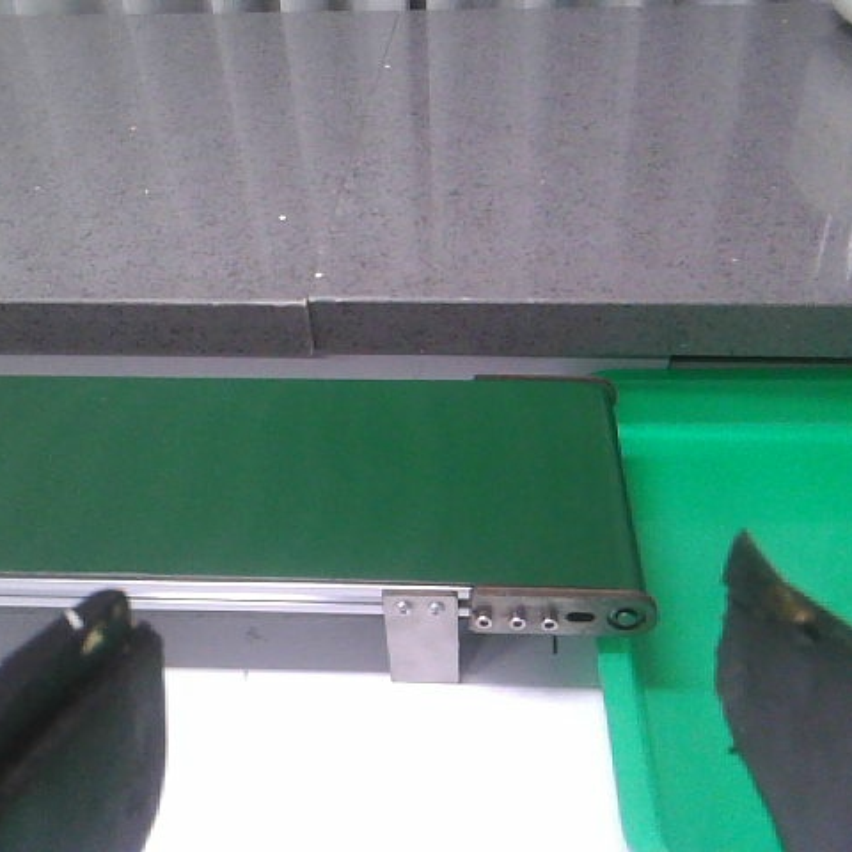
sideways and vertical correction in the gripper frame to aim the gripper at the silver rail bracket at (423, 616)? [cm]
left 0.1 centimetres, then down 15.7 centimetres

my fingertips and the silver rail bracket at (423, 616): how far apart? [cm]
28.5 centimetres

